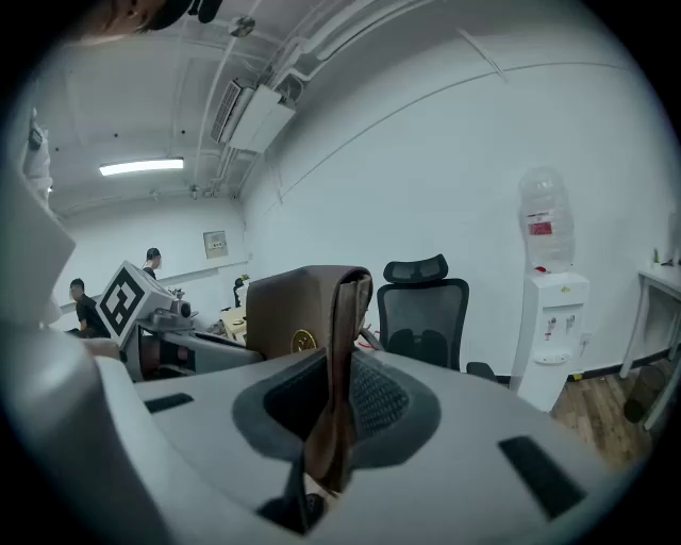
Query: Which is the far one, the spot at (x=317, y=163) or the spot at (x=303, y=244)?
Result: The spot at (x=303, y=244)
Query: Of the spot at (x=330, y=318) and the spot at (x=282, y=348), is the latter farther from the camera? Return a boolean.
Result: True
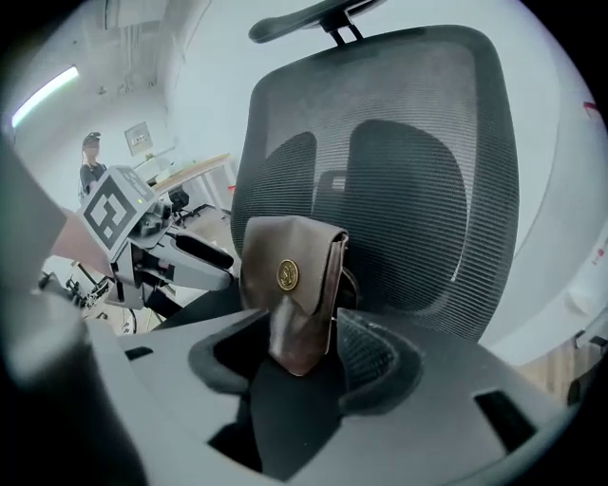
Query: Which is the far one, the spot at (x=182, y=217) or the spot at (x=381, y=289)?
Result: The spot at (x=182, y=217)
Query: Of the spot at (x=193, y=182) and the spot at (x=359, y=147), is the latter farther from the camera? Return a boolean.
Result: False
